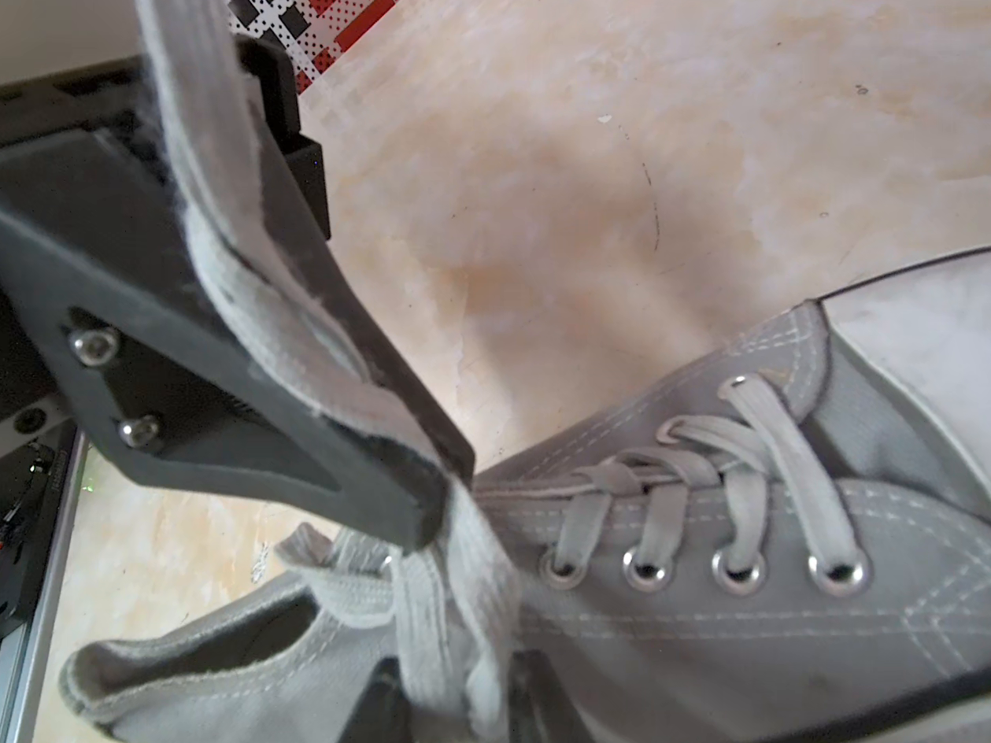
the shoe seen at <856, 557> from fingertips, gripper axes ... Right: 71 mm, up: 22 mm, forward: 10 mm.
